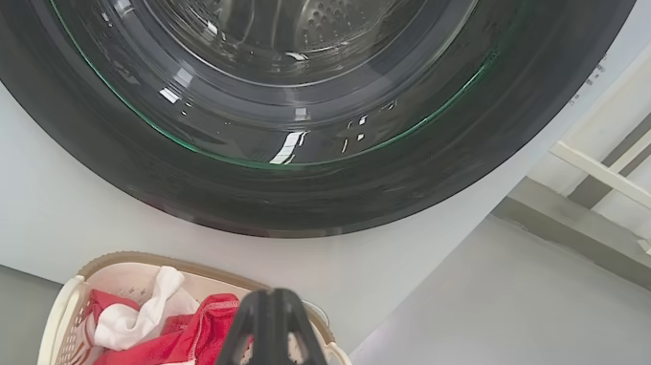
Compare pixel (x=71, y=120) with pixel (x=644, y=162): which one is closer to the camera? pixel (x=71, y=120)
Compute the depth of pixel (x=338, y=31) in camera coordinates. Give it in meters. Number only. 0.407
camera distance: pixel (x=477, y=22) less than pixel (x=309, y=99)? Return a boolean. true
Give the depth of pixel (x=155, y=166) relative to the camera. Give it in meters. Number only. 0.393
